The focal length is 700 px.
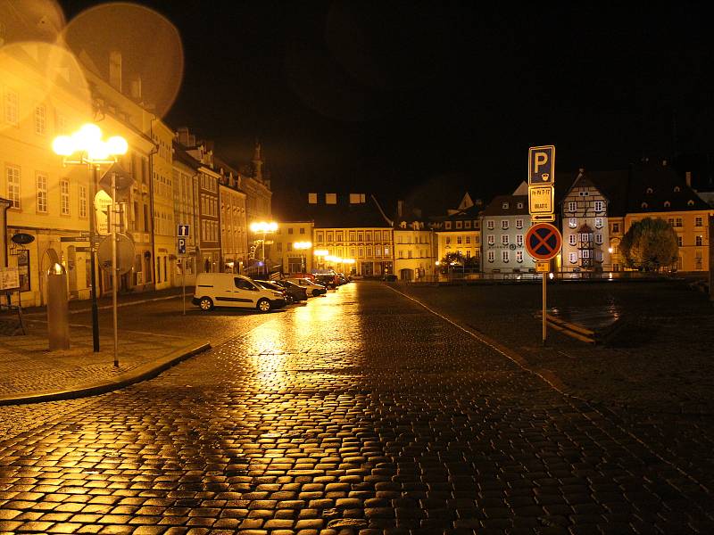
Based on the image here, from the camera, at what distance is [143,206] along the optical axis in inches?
1935

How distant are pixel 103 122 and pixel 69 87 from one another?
113 inches

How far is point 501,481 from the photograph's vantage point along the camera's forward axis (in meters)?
6.13

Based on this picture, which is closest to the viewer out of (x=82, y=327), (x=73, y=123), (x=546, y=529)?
(x=546, y=529)

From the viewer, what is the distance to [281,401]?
9914 mm

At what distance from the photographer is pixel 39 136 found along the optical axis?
33156 mm

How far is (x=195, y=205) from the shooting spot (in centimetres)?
6397

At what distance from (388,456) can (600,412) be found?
134 inches

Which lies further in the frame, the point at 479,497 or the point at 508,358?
the point at 508,358

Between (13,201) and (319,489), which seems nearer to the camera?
(319,489)

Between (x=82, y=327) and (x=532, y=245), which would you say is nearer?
(x=532, y=245)

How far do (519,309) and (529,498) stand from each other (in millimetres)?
23799

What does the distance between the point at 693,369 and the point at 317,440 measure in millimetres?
7645

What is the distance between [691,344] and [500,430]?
31.6ft

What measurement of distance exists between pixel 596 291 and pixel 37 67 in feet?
115

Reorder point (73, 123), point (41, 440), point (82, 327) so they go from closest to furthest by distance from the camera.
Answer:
point (41, 440) → point (82, 327) → point (73, 123)

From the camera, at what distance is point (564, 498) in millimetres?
5652

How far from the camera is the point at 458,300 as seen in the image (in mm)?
38094

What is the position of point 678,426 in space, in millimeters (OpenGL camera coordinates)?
(3691, -1828, -8023)

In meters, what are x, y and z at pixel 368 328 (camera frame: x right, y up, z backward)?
(0.34, -1.87, -21.39)

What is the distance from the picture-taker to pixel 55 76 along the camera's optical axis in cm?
3444

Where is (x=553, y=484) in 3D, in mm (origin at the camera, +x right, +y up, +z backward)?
(1693, -1869, -6016)

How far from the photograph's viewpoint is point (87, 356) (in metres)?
14.2
